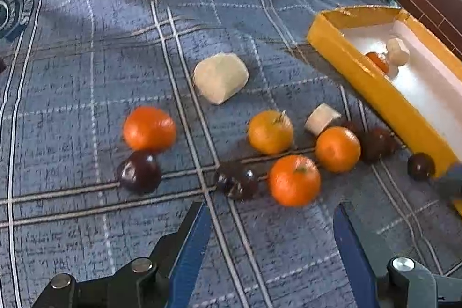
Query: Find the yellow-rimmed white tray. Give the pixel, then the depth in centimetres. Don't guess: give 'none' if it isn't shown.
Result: [372, 99], 29.4 cm
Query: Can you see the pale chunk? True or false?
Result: true
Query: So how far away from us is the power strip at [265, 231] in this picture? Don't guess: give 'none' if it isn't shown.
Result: none
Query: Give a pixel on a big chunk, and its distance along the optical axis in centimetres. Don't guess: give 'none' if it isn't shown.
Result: [221, 78], 22.2 cm
